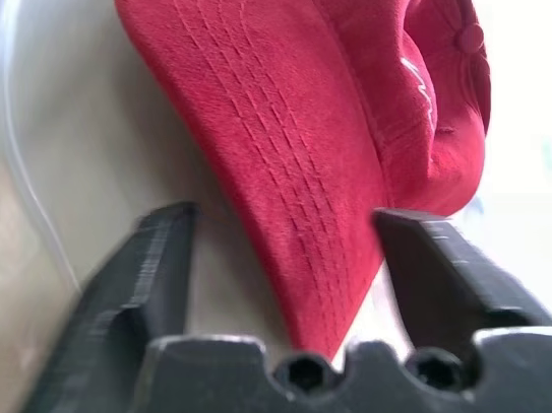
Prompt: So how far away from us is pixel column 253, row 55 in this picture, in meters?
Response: That's 0.110 m.

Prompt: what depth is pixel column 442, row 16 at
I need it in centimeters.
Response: About 20.9 cm from the camera.

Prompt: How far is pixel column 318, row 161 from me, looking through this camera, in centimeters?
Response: Approximately 11.5 cm.

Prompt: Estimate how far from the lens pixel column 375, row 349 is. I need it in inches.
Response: 2.4 in or so.

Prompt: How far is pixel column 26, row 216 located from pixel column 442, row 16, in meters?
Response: Looks like 0.213 m.

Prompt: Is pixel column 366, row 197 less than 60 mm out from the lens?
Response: no

